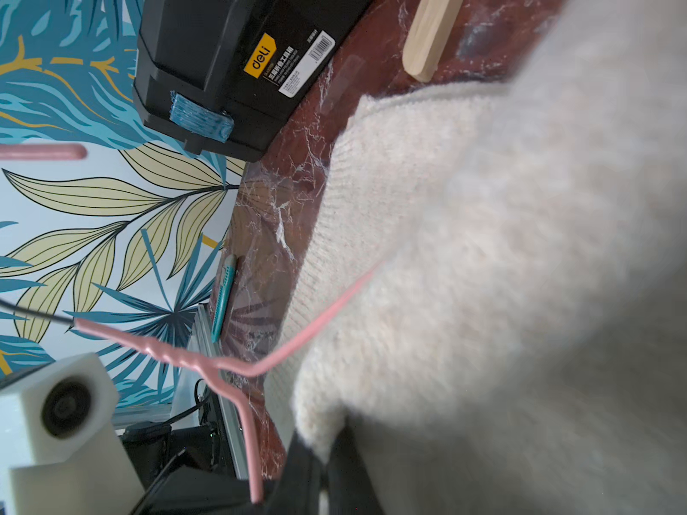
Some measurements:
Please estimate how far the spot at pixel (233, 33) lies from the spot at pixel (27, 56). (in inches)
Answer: 14.3
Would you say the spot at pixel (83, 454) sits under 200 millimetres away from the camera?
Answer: yep
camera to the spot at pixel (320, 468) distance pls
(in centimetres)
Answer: 6.9
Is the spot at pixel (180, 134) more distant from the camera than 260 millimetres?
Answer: yep
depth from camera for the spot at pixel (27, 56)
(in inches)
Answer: 14.8
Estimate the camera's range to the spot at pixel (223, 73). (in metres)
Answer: 0.312
